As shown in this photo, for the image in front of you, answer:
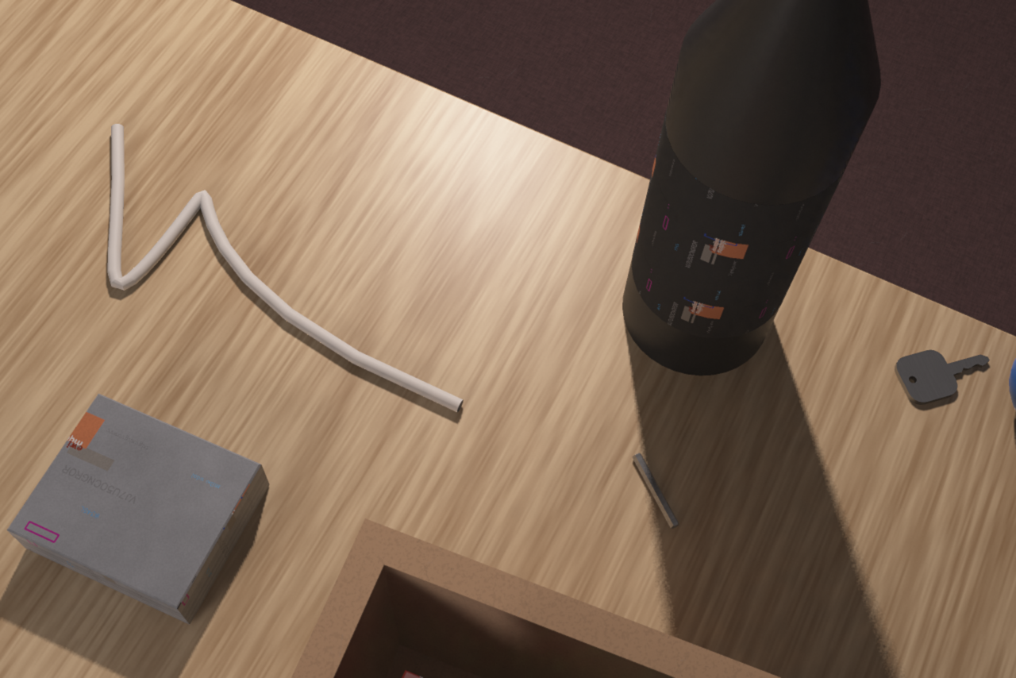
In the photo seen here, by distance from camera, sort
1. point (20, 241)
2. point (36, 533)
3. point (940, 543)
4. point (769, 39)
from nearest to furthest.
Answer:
point (769, 39), point (36, 533), point (940, 543), point (20, 241)

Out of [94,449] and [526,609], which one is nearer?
[526,609]

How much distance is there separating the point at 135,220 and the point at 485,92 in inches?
49.56

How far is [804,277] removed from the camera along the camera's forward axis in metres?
0.623

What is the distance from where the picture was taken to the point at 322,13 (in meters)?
1.898

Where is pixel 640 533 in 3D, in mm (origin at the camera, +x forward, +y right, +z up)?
(554, 62, -91)

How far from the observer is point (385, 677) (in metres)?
0.515

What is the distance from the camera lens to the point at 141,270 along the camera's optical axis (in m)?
0.605

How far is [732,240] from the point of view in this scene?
485mm

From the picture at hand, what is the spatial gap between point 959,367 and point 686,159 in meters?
0.223

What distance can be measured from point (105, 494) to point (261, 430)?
0.260 feet

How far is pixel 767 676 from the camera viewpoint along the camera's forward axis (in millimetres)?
406

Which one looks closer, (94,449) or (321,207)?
(94,449)

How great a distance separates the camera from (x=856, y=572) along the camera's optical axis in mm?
549

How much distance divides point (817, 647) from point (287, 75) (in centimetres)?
41.7

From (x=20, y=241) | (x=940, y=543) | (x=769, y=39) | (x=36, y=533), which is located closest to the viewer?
(x=769, y=39)

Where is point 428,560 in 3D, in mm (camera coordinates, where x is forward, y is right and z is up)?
(421, -28, -78)

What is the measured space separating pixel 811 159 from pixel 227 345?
0.304m

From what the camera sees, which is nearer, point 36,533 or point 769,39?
point 769,39

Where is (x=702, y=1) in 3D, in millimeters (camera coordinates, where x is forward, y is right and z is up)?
(1936, 318, 550)

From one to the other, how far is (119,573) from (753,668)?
272mm

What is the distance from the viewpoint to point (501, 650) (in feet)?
1.520

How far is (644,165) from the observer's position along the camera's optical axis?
177.8cm
